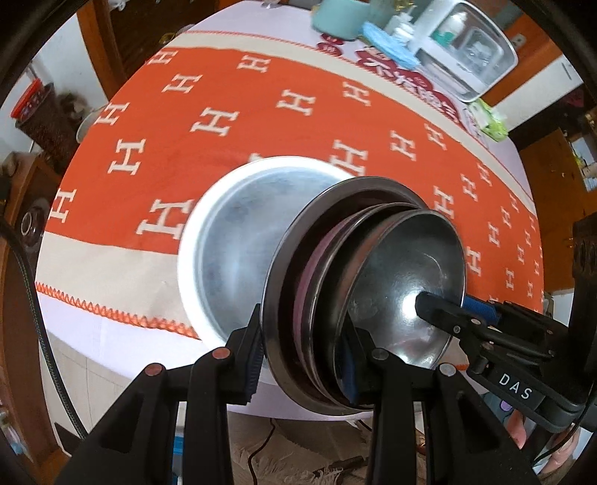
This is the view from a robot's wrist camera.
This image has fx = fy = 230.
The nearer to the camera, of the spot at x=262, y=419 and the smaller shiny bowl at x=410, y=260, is the smaller shiny bowl at x=410, y=260.
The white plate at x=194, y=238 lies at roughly 18.8 cm from the camera.
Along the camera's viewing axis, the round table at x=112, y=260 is 17.6 cm out.
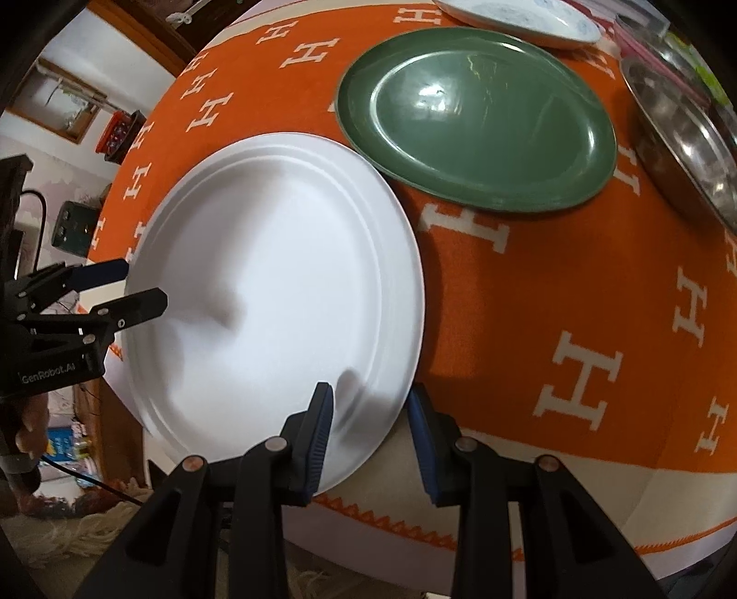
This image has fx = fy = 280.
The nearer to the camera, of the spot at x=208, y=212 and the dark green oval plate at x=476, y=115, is the dark green oval plate at x=476, y=115.
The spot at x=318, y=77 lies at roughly 16.2 cm from the camera.
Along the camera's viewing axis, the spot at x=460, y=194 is 12.3 cm out.
